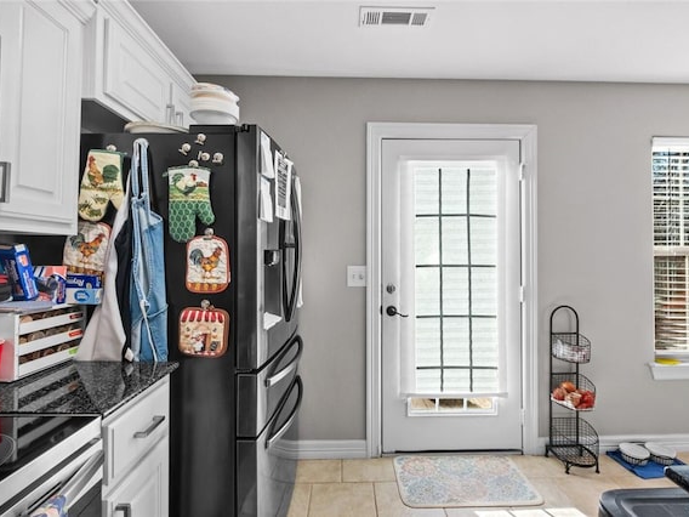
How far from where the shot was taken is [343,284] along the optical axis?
2.76 m

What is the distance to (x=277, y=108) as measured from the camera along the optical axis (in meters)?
2.76

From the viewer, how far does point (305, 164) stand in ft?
9.05

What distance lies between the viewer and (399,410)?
275 cm

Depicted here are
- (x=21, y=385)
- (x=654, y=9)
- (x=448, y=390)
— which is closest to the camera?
(x=21, y=385)

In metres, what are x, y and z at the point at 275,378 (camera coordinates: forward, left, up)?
(1.83, 0.29, -0.51)

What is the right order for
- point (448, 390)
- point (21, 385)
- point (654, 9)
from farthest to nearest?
point (448, 390), point (654, 9), point (21, 385)

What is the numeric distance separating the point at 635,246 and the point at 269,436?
259 centimetres

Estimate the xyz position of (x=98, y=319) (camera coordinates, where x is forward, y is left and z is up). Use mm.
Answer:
(1628, 921, -230)

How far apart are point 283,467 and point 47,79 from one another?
5.93ft

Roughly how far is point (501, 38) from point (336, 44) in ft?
2.88

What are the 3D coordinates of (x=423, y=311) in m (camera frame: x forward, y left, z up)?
(2.76, -0.51, -0.34)

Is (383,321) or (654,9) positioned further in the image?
(383,321)

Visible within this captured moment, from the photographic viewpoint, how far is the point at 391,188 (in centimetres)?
276

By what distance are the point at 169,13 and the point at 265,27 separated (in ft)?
1.47

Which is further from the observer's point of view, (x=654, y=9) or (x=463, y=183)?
(x=463, y=183)

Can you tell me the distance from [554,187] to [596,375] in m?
1.27

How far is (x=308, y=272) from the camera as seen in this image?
2.76 meters

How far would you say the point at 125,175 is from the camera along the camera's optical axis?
1665 mm

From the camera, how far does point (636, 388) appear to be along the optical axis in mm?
2794

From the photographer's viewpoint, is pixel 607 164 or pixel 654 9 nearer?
pixel 654 9

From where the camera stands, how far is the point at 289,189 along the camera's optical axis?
2109 mm

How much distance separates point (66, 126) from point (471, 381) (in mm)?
2510
